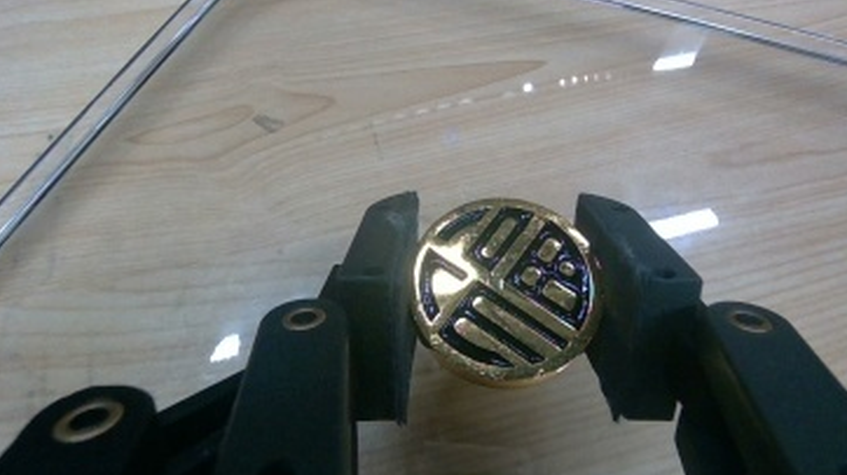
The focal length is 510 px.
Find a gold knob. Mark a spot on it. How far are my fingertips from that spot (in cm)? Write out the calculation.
Where the fingertips would meet: at (492, 254), depth: about 11.4 cm
Gold knob: at (506, 307), depth: about 8.0 cm
Forward = object depth - fingertip depth = 8.0 - 11.4 = -3.4 cm
Right of the fingertips: about -0.1 cm
Down from the fingertips: about 0.6 cm
Distance = sqrt(forward^2 + right^2 + down^2) = sqrt((-3.4)^2 + (-0.1)^2 + 0.6^2) = 3.5 cm
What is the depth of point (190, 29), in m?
0.18
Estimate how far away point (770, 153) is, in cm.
15.8
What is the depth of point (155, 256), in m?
0.13
